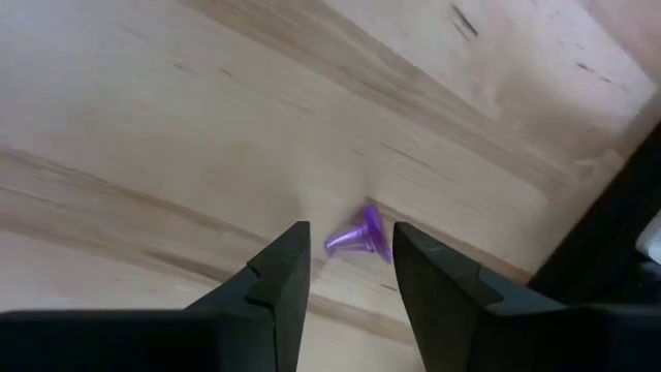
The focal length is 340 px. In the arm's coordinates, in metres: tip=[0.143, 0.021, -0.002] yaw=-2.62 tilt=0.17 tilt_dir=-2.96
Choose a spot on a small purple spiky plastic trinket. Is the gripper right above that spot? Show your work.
Small purple spiky plastic trinket: pixel (364, 238)
Going straight down, the gripper lands at: (353, 223)
Offset right in the image ≈ 0.004 m
Offset up in the image ≈ -0.006 m
Image right, in the arm's axes = (cos(yaw), sin(yaw)) = (cos(-2.62), sin(-2.62)) = (-0.867, -0.498)
Image up, in the arm's axes = (-sin(yaw), cos(yaw)) = (0.498, -0.867)
Move = offset right × image right + offset up × image up = 0.004 × (-0.867, -0.498) + (-0.006) × (0.498, -0.867) = (-0.006, 0.003) m
Goal = tip + move = (0.143, 0.021) + (-0.006, 0.003) = (0.137, 0.024) m
Length of the move = √((-0.006)² + 0.003²) = 0.007 m
Lined up (within 0.02 m)? 0.007 < 0.02, so yes
